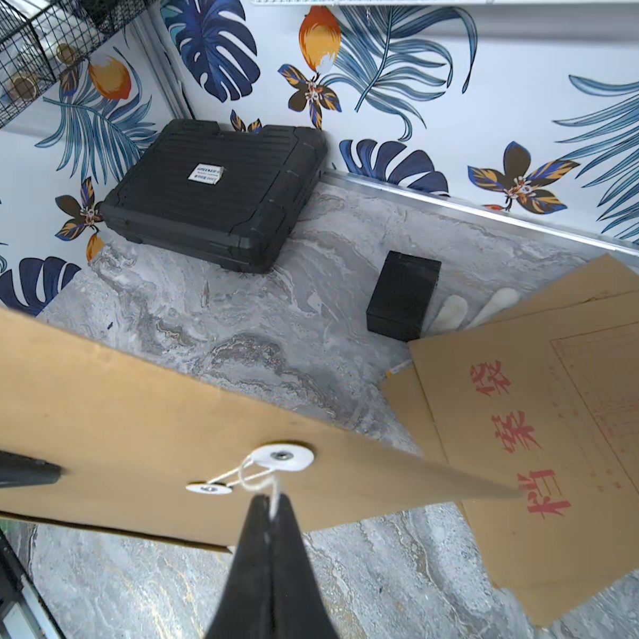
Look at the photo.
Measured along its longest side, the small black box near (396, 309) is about 10.9 centimetres.
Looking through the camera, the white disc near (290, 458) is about 14.6 centimetres away.
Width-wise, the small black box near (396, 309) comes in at 6.9 centimetres.
